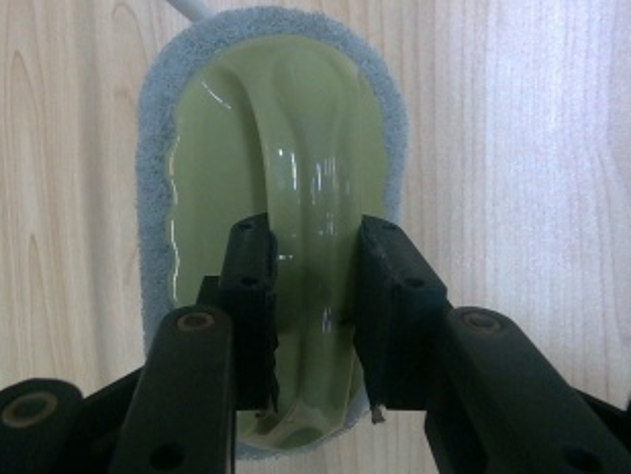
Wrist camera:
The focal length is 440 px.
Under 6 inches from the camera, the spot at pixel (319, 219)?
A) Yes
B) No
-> A
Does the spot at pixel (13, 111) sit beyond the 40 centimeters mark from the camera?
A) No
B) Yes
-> A
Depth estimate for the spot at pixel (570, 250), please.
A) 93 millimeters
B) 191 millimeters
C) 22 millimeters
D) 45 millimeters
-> B
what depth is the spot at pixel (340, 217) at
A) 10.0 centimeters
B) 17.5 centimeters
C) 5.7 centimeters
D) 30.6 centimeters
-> A
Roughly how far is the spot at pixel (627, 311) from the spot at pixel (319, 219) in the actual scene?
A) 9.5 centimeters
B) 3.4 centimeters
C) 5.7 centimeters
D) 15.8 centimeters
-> D
